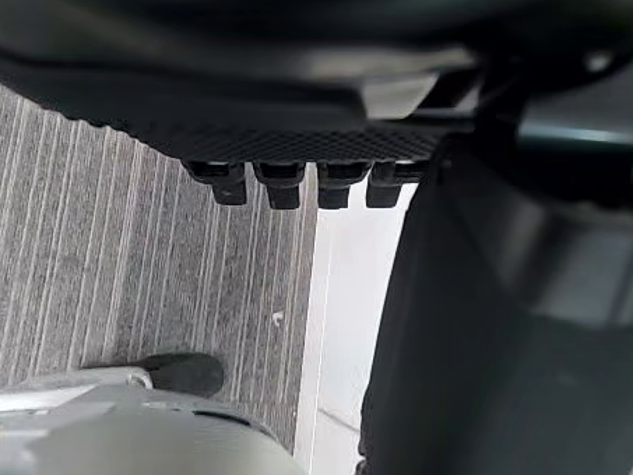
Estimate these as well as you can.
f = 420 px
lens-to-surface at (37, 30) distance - 48 millimetres
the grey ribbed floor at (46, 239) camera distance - 549 millimetres
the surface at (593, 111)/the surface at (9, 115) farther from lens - the surface at (9, 115)
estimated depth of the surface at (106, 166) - 585 millimetres
